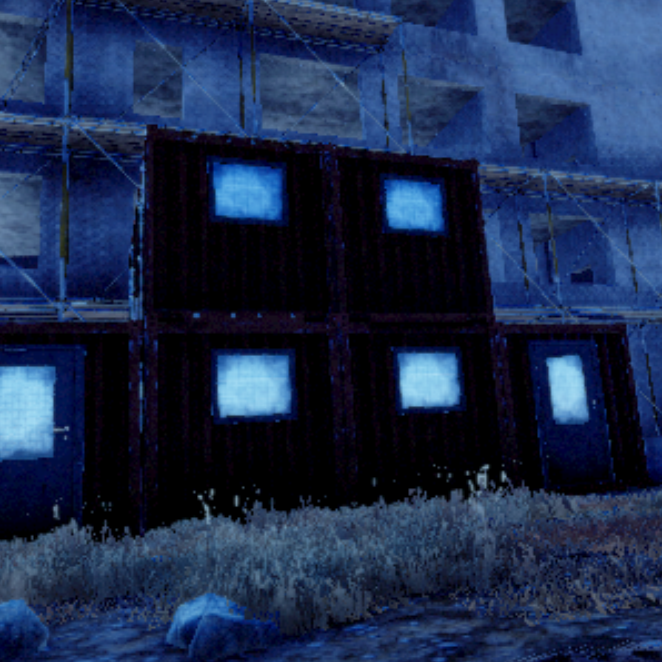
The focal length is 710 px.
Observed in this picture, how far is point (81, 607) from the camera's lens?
4106 mm

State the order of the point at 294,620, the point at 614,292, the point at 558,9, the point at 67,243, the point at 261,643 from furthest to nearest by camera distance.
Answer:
the point at 558,9 > the point at 614,292 > the point at 67,243 > the point at 294,620 > the point at 261,643

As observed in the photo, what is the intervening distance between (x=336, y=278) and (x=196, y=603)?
692 cm

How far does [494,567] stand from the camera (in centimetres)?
386

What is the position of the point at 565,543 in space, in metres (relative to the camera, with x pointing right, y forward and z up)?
(1.67, 4.90, -1.48)

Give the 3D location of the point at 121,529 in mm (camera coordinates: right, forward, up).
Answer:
(-2324, 8538, -2239)

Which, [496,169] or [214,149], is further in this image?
[496,169]

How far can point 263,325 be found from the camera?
31.0 ft

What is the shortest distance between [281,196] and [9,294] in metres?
8.96

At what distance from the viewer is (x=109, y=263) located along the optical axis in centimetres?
1704

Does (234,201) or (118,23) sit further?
(118,23)

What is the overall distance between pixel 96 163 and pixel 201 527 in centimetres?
1211

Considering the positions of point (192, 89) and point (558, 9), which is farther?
point (558, 9)

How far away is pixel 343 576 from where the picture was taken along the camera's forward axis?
3715 millimetres

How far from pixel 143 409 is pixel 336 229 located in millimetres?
3506

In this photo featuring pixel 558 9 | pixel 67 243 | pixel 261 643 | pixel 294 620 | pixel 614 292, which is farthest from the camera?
pixel 558 9

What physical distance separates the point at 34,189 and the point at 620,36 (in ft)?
63.4

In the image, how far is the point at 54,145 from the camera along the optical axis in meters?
17.2

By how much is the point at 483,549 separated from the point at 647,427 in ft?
61.7

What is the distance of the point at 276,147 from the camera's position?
32.9 ft

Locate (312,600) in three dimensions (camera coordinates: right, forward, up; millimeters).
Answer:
(-63, 3314, -1218)

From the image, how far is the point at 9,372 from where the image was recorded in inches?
337

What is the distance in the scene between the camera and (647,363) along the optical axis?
67.8 feet
